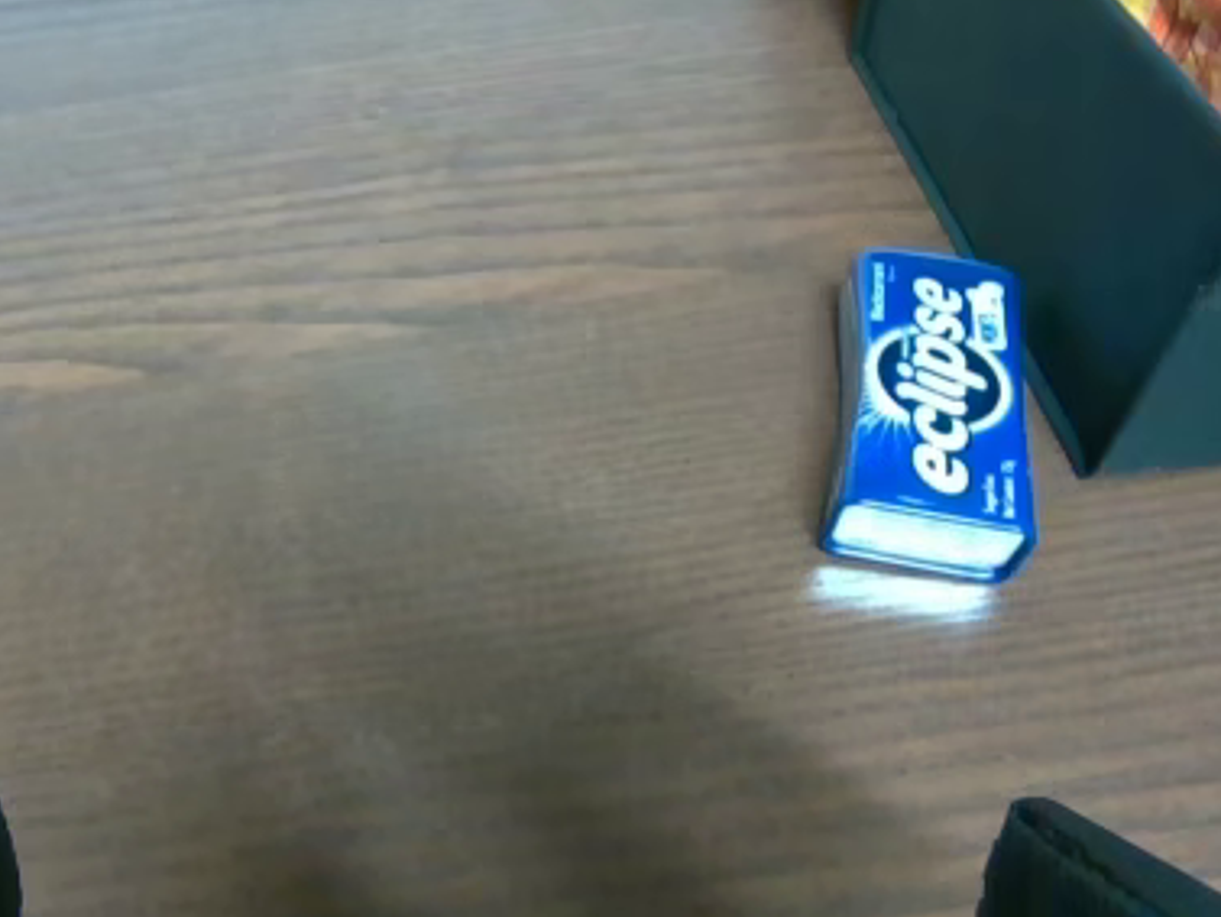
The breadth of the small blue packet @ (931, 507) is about 3.8 cm.
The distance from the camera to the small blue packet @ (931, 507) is 21.0 cm.
